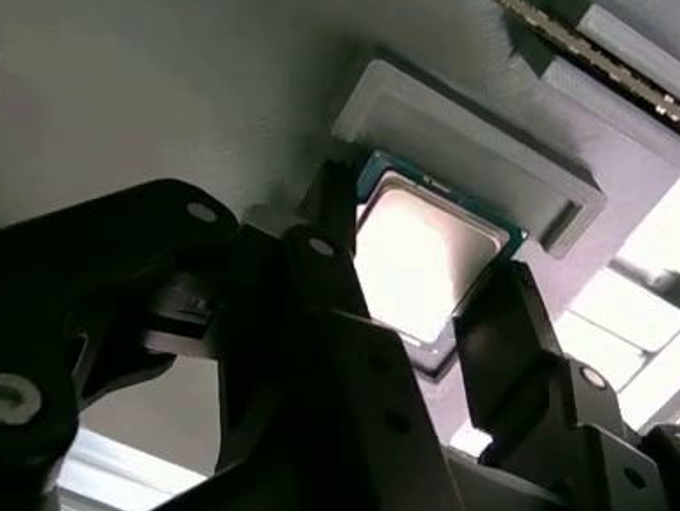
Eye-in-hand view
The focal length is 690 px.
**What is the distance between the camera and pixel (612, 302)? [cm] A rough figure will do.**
About 18 centimeters from the camera.

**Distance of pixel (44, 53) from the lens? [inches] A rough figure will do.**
Roughly 6 inches.

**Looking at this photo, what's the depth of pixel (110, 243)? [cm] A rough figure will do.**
It's roughly 10 centimeters from the lens.

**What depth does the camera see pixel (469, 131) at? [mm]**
140 millimeters, roughly.

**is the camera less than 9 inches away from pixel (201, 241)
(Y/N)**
Y

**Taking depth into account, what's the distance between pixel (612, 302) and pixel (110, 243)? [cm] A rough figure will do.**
The distance is about 13 centimeters.

